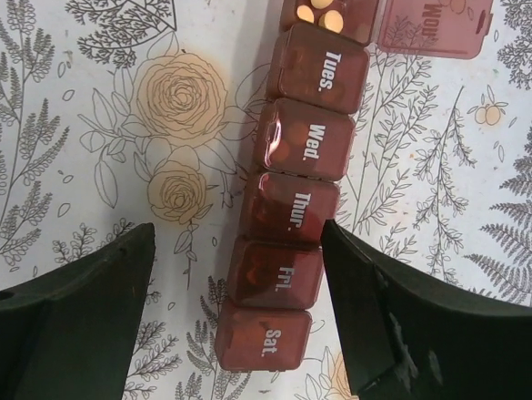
Which way is the containers at (300, 207), left or right of the gripper jaws?
A: right
B: left
=> A
Estimate the distance between the camera and the containers at (300, 207).
A: 25 cm
B: 5 cm
C: 15 cm
D: 9 cm
=> C
